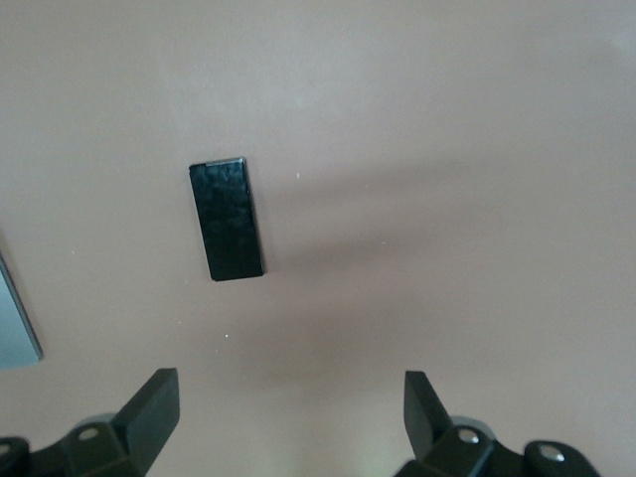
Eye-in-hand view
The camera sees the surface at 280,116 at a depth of 47.2 centimetres.
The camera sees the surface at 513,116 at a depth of 47.6 centimetres.
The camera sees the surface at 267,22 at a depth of 44.4 centimetres.
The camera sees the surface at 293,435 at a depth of 59.6 centimetres.
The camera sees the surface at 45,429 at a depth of 58.6 centimetres.
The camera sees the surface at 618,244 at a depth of 52.2 centimetres.
